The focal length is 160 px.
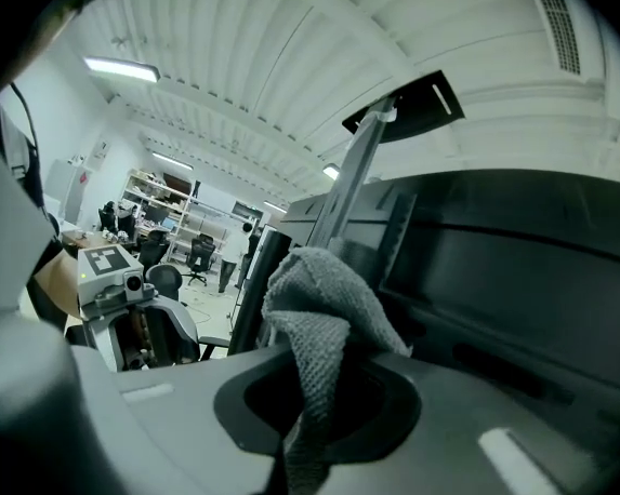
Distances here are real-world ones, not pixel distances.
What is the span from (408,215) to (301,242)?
1.041 feet

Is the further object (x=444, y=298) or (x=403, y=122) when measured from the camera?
(x=403, y=122)

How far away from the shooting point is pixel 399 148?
4.832 ft

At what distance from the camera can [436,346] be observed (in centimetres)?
7.7

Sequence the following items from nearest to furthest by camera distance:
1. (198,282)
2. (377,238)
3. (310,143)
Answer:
1. (377,238)
2. (310,143)
3. (198,282)

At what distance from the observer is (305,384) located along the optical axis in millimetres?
67

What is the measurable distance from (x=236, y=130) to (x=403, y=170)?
8.350 ft

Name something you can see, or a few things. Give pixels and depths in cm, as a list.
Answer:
- grey cloth (325, 317): 8.3 cm

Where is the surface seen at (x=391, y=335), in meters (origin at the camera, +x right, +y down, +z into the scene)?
(0.047, 0.051, 0.080)

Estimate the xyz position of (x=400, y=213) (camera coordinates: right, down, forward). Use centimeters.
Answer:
(12.5, -4.9, 20.5)

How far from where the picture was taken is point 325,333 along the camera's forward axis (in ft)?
0.24

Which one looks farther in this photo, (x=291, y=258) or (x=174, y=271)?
(x=174, y=271)

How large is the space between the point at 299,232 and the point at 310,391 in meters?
0.48

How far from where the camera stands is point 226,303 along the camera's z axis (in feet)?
9.83

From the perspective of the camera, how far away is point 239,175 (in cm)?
426.6

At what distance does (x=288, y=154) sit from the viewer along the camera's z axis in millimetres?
2185

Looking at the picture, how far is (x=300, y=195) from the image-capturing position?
3.94 m

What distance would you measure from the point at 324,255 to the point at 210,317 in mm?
2933
